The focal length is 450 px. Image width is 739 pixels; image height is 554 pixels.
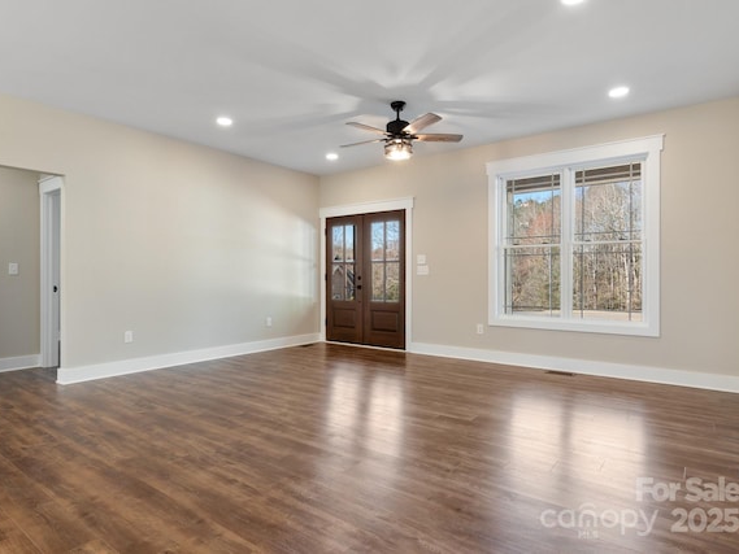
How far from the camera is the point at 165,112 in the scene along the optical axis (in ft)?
15.3

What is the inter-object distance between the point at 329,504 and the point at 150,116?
4.39m

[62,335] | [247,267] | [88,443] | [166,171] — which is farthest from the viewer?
[247,267]

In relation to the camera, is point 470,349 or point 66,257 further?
point 470,349

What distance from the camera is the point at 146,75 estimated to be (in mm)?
3814

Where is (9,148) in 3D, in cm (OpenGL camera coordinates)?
(-342, 122, -419)

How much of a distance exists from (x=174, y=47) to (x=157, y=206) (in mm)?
2493

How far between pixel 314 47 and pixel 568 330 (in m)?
4.12

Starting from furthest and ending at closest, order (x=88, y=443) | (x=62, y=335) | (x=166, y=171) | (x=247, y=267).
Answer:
(x=247, y=267)
(x=166, y=171)
(x=62, y=335)
(x=88, y=443)

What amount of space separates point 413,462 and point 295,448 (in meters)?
0.77

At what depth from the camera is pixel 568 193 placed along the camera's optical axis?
5.46 meters

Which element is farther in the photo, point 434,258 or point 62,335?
point 434,258

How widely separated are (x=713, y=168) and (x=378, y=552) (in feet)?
15.8

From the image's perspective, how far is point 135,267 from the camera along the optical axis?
5180mm

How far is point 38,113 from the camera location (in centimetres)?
438

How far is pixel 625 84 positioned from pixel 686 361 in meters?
2.79

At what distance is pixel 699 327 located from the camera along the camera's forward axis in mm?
4622

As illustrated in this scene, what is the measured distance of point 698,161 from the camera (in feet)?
15.2

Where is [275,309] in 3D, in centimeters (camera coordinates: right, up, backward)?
(-145, -50, -693)

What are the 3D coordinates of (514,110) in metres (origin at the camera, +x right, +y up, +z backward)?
(1.50, 1.73, -4.75)

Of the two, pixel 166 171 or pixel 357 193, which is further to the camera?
pixel 357 193

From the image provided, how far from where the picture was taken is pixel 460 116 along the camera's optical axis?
488 cm

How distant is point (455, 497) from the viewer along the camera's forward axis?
2.27 metres
